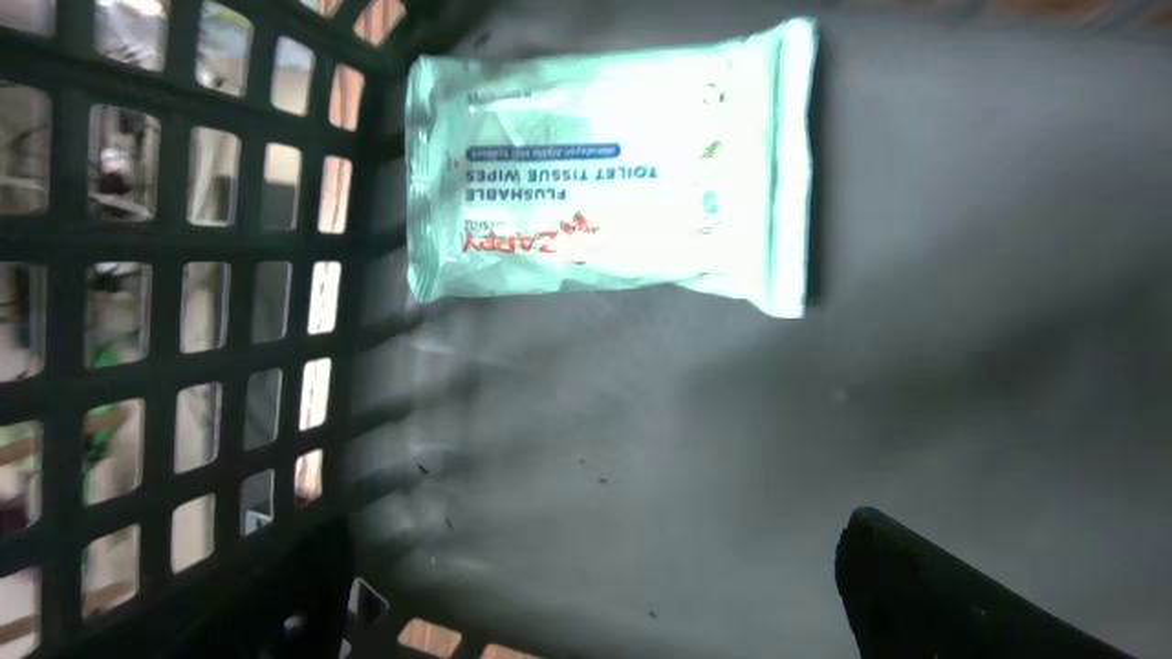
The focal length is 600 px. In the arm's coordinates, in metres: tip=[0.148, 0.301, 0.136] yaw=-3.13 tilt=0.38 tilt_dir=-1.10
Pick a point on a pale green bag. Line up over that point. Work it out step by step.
Pale green bag: pixel (608, 171)
Going straight down, the gripper lands at: (646, 387)
Gap right in the picture ≈ -0.011 m
Gap up in the picture ≈ 0.071 m
Picture right, in the arm's axes = (cos(yaw), sin(yaw)) = (cos(-3.13), sin(-3.13)) = (-1.000, -0.012)
Picture up, in the arm's axes = (-sin(yaw), cos(yaw)) = (0.012, -1.000)
Move = gap right * picture right + gap up * picture up = -0.011 * (-1.000, -0.012) + 0.071 * (0.012, -1.000) = (0.012, -0.071) m
New position = tip + move = (0.148, 0.301) + (0.012, -0.071) = (0.160, 0.230) m
Distance to move = sqrt(0.012^2 + (-0.071)^2) = 0.072 m
Lined up before the move (within 0.02 m)? 0.072 >= 0.02, so no
